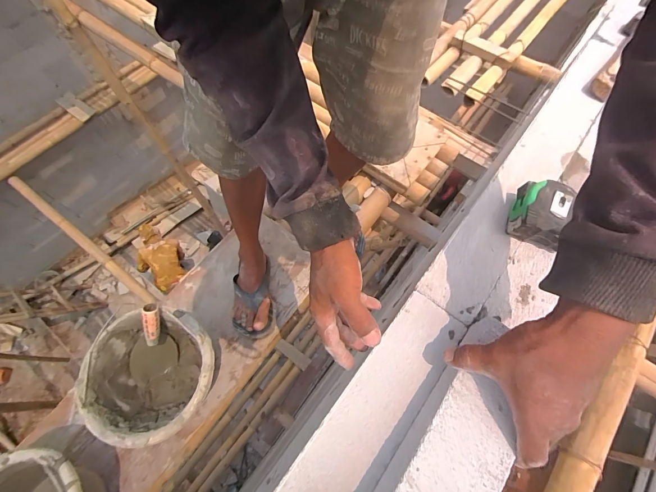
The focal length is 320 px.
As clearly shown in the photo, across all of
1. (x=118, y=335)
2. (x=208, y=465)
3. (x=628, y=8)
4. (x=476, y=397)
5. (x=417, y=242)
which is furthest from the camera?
(x=208, y=465)

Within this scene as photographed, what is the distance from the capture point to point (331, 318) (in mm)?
336

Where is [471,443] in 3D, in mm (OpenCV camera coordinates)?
(123, 170, 275)

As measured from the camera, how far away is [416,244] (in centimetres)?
101.0

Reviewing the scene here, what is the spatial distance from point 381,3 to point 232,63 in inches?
9.80

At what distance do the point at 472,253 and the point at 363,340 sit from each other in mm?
189

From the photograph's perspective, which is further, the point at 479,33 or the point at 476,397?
the point at 479,33

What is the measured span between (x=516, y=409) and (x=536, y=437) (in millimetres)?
23

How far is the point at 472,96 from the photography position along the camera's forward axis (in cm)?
118.8

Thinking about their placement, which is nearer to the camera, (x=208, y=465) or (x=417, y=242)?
(x=417, y=242)

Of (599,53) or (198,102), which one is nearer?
(198,102)

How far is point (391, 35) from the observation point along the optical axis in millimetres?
425

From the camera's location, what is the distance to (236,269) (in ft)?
2.905

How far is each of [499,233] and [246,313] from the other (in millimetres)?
568

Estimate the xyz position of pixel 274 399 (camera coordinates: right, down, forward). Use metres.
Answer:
(-0.364, 1.040, 2.176)

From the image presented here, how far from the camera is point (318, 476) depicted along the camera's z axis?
0.303m

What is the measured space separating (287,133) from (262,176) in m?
0.359

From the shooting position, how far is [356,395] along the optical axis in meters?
0.333

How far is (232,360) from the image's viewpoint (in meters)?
0.792

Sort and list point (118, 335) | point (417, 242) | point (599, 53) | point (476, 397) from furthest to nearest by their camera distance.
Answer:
point (417, 242), point (118, 335), point (599, 53), point (476, 397)

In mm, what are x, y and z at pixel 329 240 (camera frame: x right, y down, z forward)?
(2, -6, 311)

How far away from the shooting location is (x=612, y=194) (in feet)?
0.701

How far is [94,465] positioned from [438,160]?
1164 mm
